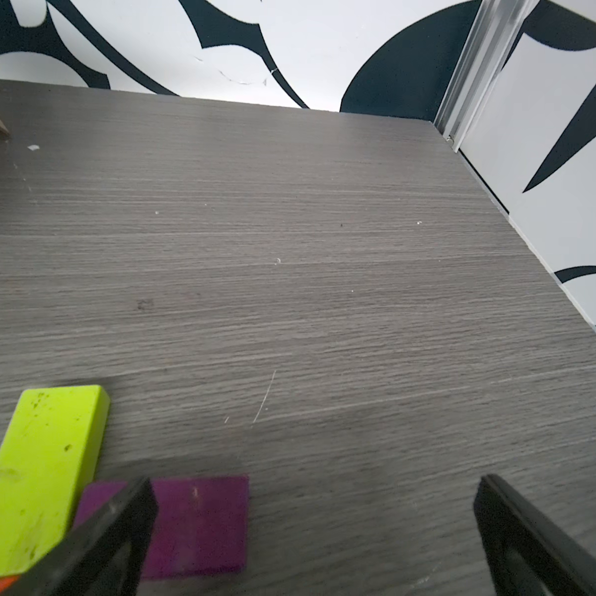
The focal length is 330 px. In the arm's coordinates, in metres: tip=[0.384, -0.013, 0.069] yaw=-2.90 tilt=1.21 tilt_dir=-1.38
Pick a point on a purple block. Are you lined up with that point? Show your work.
Purple block: at (203, 521)
Going straight down, the gripper lands at: (306, 529)
Error right in the picture ≈ -0.039 m
Error up in the picture ≈ -0.001 m
Picture right, in the arm's axes = (cos(yaw), sin(yaw)) = (cos(-2.90), sin(-2.90)) = (-0.971, -0.239)
Picture up, in the arm's axes = (-sin(yaw), cos(yaw)) = (0.239, -0.971)
Move = error right × picture right + error up × picture up = -0.039 × (-0.971, -0.239) + (-0.001) × (0.239, -0.971) = (0.038, 0.010) m
Target = tip + move = (0.384, -0.013) + (0.038, 0.010) = (0.422, -0.003) m
Length of the move = √(0.038² + 0.010²) = 0.039 m
Lined up (within 0.02 m)? 0.039 ≥ 0.02, so no
